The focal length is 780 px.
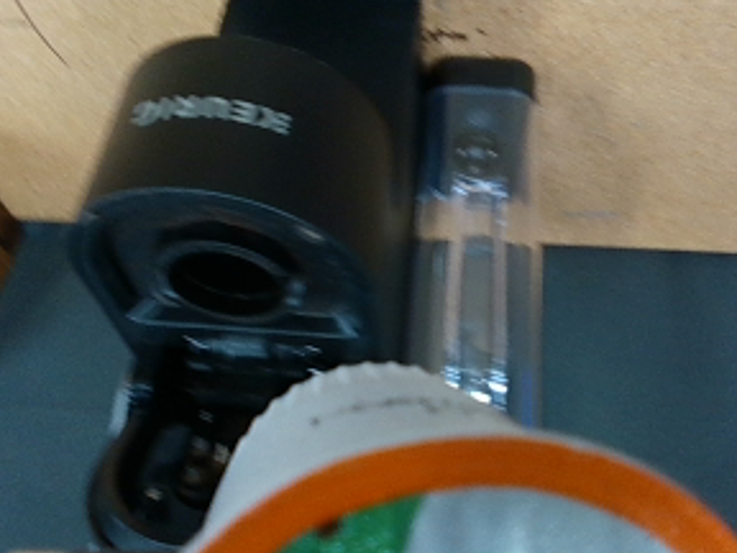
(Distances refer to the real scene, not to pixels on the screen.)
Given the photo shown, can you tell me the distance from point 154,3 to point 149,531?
384 mm

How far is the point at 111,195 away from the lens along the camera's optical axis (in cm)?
27.1

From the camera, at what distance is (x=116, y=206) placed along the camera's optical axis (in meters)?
0.274

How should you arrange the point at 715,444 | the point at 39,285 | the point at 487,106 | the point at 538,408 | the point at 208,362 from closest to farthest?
the point at 208,362 < the point at 538,408 < the point at 487,106 < the point at 715,444 < the point at 39,285

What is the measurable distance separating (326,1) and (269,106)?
0.221m

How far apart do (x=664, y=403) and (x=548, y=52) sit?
11.58 inches

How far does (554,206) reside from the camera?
662mm

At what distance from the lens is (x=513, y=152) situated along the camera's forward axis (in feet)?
1.683

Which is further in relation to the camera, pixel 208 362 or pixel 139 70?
pixel 208 362

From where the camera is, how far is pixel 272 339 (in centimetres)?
34.2

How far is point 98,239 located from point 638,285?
51.2 centimetres

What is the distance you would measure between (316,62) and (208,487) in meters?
0.171

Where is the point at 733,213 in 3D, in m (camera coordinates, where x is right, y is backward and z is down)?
(0.299, -0.644, -0.051)

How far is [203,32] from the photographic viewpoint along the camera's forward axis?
557 mm

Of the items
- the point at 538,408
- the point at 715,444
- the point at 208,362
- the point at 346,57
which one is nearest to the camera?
the point at 208,362

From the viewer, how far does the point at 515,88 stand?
529mm

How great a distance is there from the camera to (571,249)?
70.5 cm

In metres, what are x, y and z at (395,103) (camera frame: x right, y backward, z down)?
(0.015, -0.431, -0.095)

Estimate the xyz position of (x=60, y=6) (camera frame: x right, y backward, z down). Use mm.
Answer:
(-215, -554, -188)

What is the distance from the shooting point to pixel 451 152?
51.5 cm

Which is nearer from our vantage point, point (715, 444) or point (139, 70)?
point (139, 70)

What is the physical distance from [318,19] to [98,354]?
0.369 meters
